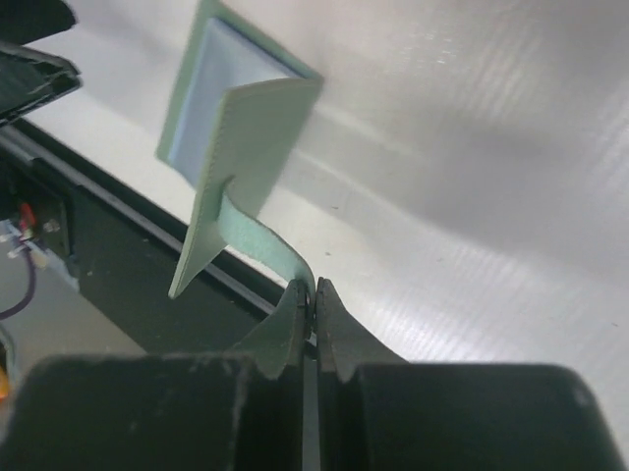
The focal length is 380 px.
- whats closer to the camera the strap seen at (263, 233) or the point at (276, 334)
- the point at (276, 334)
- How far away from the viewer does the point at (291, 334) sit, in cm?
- 8.9cm
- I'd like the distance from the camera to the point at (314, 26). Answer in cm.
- 18.8cm
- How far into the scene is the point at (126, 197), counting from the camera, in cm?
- 31.4cm
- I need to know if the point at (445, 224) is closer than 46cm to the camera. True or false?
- true
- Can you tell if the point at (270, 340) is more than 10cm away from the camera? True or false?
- false
